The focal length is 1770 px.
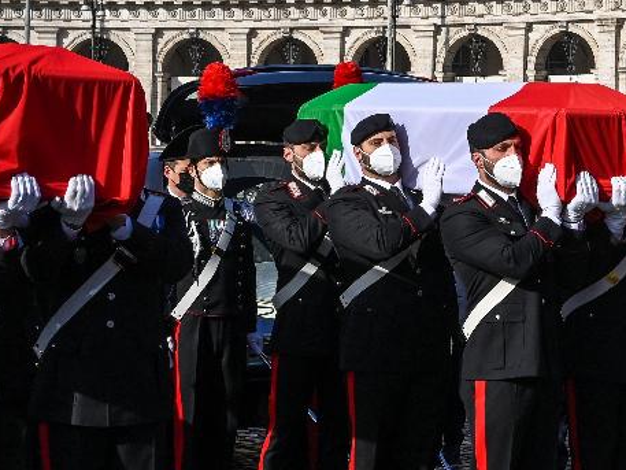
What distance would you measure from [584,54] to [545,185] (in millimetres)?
49307

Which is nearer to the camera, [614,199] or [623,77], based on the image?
[614,199]

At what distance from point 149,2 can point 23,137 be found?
51714mm

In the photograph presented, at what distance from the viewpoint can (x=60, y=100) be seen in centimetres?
564

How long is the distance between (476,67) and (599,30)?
4.26 m

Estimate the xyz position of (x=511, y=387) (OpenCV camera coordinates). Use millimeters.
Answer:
(727, 557, 6514)

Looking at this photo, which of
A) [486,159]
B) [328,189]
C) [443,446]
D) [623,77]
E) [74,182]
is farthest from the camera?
[623,77]

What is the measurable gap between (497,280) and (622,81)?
47152mm

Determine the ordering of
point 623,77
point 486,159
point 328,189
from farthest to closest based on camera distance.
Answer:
point 623,77
point 328,189
point 486,159

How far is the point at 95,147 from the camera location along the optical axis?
570 cm

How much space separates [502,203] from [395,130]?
2.10 ft

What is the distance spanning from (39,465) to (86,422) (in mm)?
365

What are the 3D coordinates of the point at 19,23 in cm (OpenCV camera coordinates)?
(-944, -680, 5701)

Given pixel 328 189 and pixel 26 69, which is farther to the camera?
pixel 328 189

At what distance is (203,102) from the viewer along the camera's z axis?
319 inches

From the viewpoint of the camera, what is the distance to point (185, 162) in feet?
28.1

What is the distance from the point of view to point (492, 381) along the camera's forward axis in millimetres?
6524

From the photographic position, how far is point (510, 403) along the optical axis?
6.52 meters

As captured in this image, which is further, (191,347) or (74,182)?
(191,347)

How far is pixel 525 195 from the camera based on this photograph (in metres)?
6.70

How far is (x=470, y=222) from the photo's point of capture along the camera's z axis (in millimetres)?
6481

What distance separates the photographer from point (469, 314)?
6.63m

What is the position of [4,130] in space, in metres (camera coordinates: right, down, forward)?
(-0.95, -0.32, 5.44)
